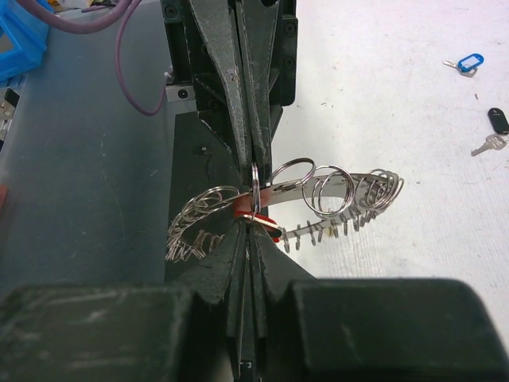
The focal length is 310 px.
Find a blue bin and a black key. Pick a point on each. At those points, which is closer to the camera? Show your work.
Blue bin: pixel (24, 32), depth: about 65.9 cm
Black key: pixel (495, 114), depth: about 46.7 cm
Comparison: 46.7 < 65.9
Closer to the camera: black key
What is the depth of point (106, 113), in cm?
61.4
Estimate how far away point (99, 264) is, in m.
0.481
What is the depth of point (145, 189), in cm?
52.3
